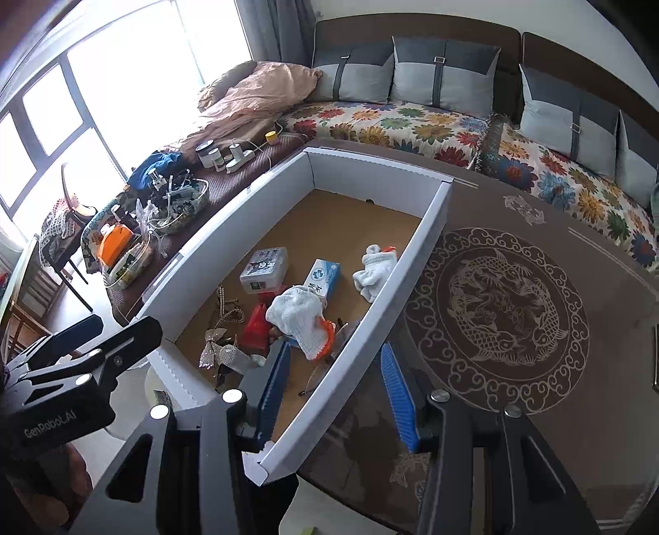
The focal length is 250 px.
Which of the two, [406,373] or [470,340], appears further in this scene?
[470,340]

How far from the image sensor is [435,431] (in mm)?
68

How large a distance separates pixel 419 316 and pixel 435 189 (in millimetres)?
216

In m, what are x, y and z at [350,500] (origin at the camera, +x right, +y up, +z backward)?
(0.020, -0.271, -0.228)

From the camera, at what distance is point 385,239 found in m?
0.45

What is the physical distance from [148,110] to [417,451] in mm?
3320

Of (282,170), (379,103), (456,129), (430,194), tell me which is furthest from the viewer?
(379,103)

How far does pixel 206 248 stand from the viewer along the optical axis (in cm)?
39.0

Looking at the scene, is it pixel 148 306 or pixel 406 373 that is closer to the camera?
pixel 406 373

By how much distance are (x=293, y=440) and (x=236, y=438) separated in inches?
6.47

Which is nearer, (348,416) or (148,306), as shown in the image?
(348,416)

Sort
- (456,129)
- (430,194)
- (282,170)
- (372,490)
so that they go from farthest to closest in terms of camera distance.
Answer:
(456,129)
(282,170)
(430,194)
(372,490)

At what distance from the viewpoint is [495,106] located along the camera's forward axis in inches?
34.04

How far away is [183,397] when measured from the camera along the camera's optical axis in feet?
0.76

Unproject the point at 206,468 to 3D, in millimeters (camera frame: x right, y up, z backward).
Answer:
(-34, -49, -47)

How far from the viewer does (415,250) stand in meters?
0.30

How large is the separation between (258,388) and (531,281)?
0.46m

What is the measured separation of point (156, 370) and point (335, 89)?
60.12 inches

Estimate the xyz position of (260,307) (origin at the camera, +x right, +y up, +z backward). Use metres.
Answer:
(-0.109, -0.037, -0.365)

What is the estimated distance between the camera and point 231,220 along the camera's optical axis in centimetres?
41.4

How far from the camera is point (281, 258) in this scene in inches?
15.90

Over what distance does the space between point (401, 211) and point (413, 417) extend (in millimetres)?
455

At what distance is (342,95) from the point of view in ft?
3.77
